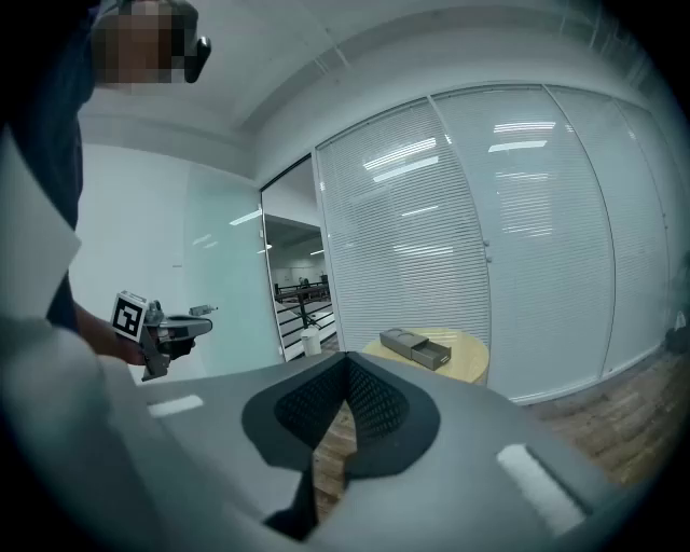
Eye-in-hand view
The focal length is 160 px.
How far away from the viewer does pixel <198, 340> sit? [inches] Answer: From the lens, pixel <198, 340> is about 43.8 inches away.
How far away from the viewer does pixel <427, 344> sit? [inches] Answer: From the lens, pixel <427, 344> is about 26.8 inches away.
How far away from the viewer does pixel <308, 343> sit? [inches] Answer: From the lens, pixel <308, 343> is about 87.3 inches away.
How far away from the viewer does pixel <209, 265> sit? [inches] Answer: From the lens, pixel <209, 265> is about 51.6 inches away.
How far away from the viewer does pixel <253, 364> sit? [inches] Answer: From the lens, pixel <253, 364> is about 60.5 inches away.
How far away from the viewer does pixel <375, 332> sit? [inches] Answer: From the lens, pixel <375, 332> is about 47.8 inches away.
